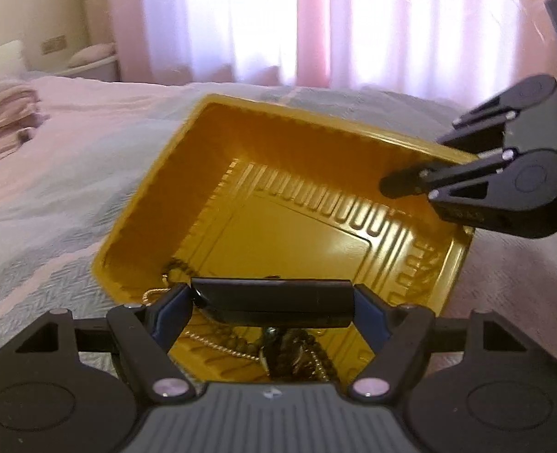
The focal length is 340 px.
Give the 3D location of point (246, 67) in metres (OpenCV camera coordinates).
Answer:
(-0.128, -0.643, 1.289)

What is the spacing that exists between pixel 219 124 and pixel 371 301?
245 mm

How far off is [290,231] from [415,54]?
0.995 m

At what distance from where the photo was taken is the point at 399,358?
72mm

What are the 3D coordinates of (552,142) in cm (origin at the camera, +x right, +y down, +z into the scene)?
(12.6, -3.6, 11.7)

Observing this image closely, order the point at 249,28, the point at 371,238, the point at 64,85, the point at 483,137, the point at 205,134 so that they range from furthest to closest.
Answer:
the point at 249,28, the point at 64,85, the point at 205,134, the point at 371,238, the point at 483,137

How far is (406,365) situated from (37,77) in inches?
63.86

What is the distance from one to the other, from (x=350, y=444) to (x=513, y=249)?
29.6 cm

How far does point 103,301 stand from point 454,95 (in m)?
1.149

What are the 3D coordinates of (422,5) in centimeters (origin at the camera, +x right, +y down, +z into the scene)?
(45.2, -67.7, 83.8)

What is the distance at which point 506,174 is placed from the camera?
13.6cm

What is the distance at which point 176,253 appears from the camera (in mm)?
313

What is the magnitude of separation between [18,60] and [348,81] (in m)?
1.585

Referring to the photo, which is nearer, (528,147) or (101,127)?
(528,147)

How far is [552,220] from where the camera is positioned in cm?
10.8

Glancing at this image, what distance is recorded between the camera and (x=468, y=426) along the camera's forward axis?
4.7 cm

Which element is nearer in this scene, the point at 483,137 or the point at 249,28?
the point at 483,137

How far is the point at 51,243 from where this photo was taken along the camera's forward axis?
0.319 m

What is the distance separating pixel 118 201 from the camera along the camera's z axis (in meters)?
0.391

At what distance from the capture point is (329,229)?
26.7 centimetres

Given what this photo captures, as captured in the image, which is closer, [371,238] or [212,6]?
[371,238]

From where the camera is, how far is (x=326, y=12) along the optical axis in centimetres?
99.6

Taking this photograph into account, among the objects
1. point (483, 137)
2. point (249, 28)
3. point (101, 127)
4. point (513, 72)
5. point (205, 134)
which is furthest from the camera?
point (249, 28)
